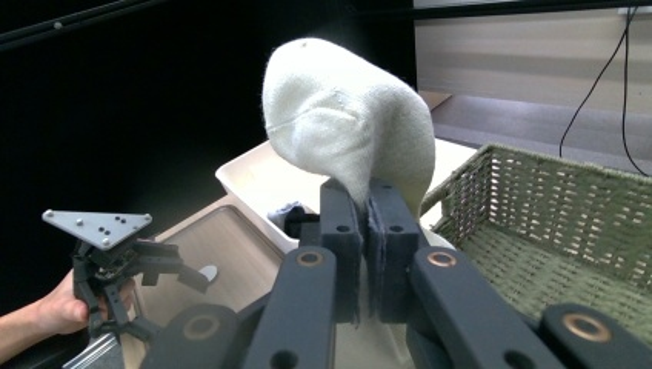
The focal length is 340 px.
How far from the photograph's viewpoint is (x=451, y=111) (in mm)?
2044

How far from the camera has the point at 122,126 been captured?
119.5cm

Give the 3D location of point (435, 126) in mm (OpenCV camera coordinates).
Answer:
(649, -330, 1959)

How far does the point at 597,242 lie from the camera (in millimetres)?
336

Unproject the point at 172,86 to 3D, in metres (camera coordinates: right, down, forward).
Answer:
(-0.577, -0.365, 1.260)

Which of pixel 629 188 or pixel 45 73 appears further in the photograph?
pixel 45 73

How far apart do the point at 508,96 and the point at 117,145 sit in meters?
1.637

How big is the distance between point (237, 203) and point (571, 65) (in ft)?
4.466

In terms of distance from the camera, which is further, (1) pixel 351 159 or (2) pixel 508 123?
(2) pixel 508 123

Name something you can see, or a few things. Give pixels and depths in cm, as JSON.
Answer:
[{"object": "sock", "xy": [346, 122], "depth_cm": 9.5}]

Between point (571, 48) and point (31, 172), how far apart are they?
6.312ft

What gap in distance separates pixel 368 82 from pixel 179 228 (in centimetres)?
61.0

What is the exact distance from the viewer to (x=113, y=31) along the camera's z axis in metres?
1.095

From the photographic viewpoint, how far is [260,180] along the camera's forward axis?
2.087 feet

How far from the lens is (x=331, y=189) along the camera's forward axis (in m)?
0.099

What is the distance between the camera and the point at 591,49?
46.44 inches

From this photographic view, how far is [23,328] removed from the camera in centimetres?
37.6

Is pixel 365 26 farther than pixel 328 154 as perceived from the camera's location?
Yes
